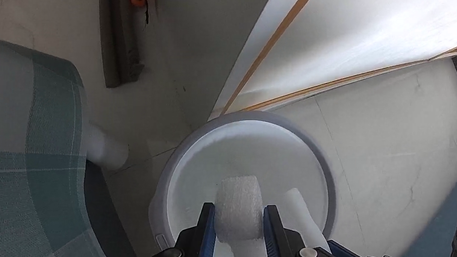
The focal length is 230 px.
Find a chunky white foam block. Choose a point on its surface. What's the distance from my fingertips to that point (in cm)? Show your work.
Where the fingertips would meet: pixel (237, 215), depth: about 13.1 cm
Chunky white foam block: pixel (239, 203), depth: about 12.4 cm
Forward = object depth - fingertip depth = 12.4 - 13.1 = -0.7 cm
Right of the fingertips: about 0.1 cm
Down from the fingertips: about -0.9 cm
Total distance = sqrt(forward^2 + right^2 + down^2) = sqrt((-0.7)^2 + 0.1^2 + (-0.9)^2) = 1.1 cm
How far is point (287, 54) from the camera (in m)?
0.164
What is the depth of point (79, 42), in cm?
38.9
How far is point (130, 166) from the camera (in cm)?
40.2
